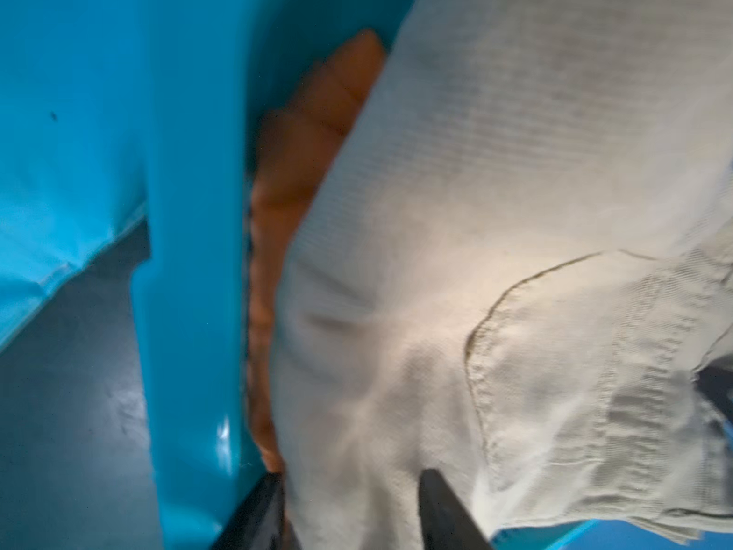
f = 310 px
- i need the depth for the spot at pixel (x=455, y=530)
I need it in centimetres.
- 6.6 cm.
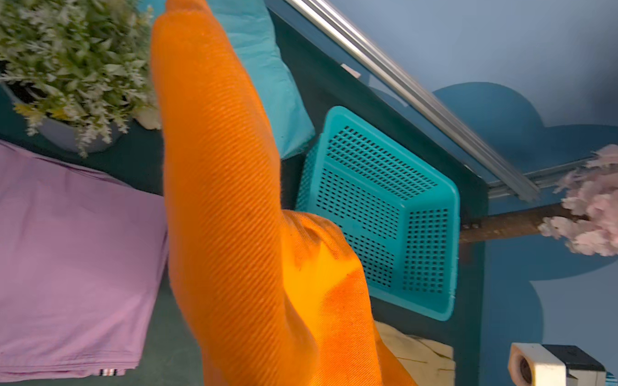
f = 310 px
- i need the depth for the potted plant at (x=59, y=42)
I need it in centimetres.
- 21.8 cm.
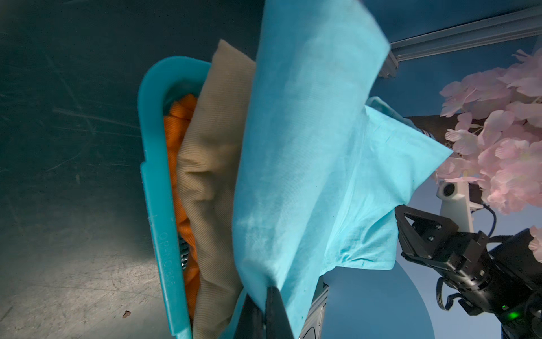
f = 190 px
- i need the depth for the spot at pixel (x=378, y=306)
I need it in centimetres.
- 58.9 cm.
